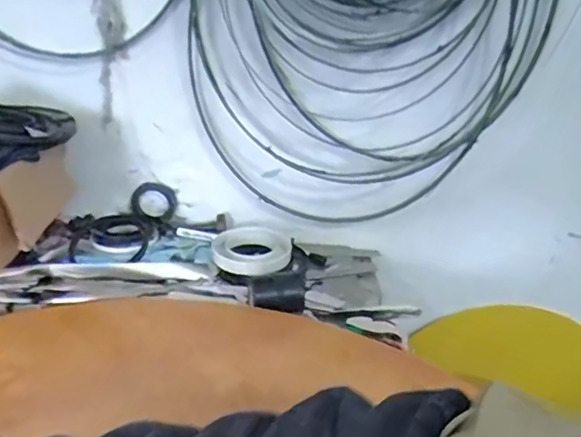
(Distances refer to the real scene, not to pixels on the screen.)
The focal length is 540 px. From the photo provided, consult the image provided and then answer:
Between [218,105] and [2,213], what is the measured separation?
15.39 inches

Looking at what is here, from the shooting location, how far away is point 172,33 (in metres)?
0.877

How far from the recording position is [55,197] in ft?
2.761

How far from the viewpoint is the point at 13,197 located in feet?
2.352

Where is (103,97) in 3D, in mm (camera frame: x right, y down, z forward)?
(-328, -212, 944)

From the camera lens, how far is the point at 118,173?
101.8 cm

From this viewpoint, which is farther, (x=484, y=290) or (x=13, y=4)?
(x=484, y=290)

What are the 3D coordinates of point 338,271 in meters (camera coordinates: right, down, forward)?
(0.090, 0.100, 1.011)

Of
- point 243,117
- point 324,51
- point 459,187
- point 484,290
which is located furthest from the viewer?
point 484,290

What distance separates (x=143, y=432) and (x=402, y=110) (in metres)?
0.930

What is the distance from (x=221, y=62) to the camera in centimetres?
91.3

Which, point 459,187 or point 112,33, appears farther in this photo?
point 459,187

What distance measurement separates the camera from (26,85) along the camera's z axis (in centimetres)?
94.6

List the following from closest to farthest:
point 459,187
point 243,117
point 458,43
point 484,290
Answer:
point 458,43, point 243,117, point 459,187, point 484,290

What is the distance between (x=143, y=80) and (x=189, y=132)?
118 mm

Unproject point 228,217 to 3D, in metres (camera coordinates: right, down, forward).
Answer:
(-0.123, -0.003, 1.065)

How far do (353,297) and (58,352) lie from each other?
1.630 feet

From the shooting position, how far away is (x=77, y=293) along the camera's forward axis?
85.0 centimetres

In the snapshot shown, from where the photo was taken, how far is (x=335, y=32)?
0.847 meters

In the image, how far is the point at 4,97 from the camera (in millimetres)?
954

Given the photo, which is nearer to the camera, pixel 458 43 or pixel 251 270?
pixel 458 43

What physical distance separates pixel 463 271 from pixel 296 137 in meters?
0.619

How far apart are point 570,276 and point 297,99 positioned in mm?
787
